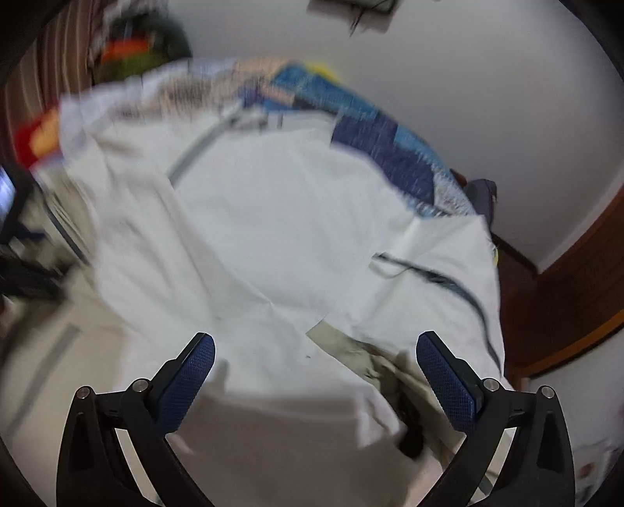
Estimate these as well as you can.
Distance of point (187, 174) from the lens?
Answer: 8.6 in.
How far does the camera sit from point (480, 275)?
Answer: 6.7 in.
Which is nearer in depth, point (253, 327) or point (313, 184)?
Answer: Point (253, 327).
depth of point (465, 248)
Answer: 6.8 in.
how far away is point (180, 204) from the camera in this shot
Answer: 7.9 in.
